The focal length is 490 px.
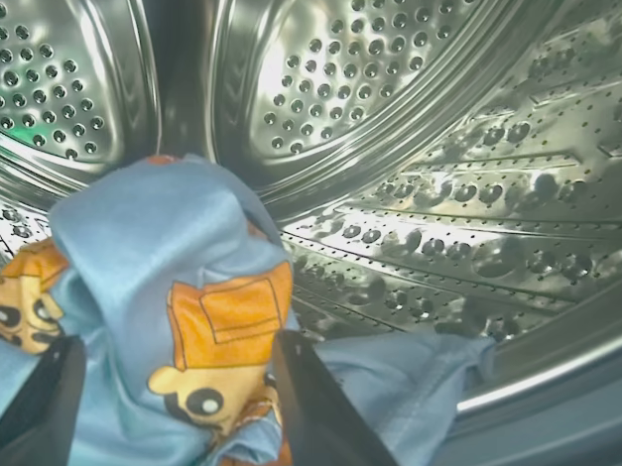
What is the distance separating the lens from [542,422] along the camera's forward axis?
14.1cm

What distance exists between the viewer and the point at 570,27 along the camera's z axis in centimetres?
33.7

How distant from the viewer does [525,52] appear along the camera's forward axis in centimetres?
35.2

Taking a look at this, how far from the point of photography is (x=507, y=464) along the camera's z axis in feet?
0.450

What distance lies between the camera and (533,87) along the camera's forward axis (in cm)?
34.5
